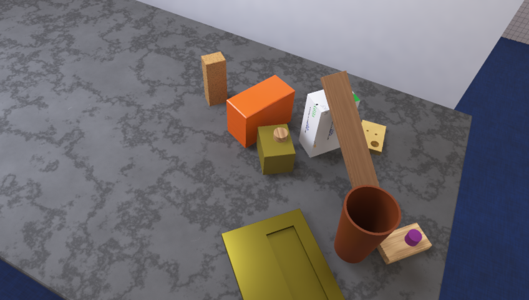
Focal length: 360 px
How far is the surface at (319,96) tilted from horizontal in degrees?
0

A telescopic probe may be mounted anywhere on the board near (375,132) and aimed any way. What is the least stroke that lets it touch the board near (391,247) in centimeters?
14

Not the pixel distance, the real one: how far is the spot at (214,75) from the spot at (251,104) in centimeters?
10

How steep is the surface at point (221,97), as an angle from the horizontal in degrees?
90

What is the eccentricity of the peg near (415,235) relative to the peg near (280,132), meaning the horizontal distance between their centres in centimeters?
25

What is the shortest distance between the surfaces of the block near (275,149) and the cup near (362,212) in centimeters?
12

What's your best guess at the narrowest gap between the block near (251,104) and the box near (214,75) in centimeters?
6

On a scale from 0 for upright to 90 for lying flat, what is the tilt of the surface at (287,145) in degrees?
90

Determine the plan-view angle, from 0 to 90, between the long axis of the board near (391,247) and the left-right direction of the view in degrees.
20

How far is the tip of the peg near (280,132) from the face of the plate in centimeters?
1

